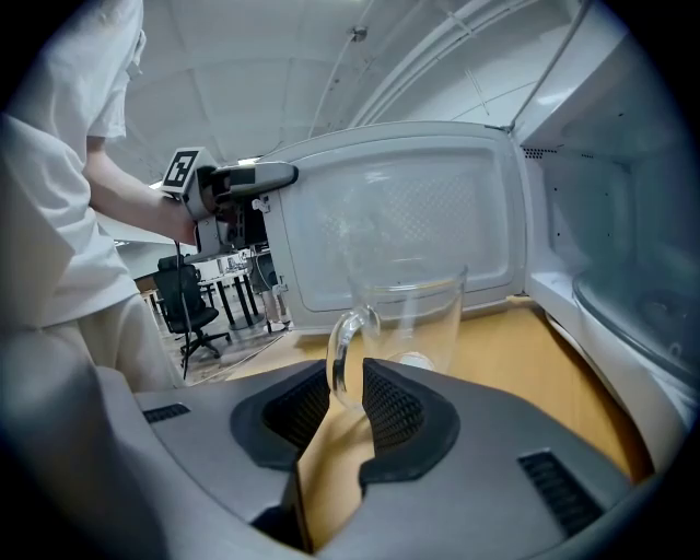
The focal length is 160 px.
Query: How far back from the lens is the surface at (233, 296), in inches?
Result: 134 inches
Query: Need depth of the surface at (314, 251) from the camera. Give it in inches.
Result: 8 inches
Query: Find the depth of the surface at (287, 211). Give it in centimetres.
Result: 19 centimetres
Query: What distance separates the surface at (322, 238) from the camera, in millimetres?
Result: 199 millimetres
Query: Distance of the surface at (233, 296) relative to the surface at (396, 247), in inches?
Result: 166 inches
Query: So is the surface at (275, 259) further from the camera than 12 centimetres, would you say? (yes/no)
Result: yes
